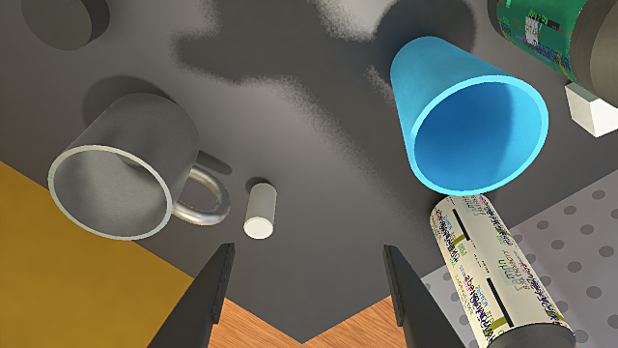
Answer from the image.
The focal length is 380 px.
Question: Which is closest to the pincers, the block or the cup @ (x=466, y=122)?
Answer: The cup is closer.

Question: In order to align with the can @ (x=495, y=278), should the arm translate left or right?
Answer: right

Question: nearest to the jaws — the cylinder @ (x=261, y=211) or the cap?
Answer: It's the cylinder.

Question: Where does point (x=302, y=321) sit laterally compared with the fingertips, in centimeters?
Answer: That's 0.8 centimeters to the left.

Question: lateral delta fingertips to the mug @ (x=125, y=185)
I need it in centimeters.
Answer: Roughly 14.0 centimeters to the left for the mug @ (x=125, y=185).

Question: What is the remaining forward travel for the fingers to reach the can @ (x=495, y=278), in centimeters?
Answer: Close to 4.9 centimeters.

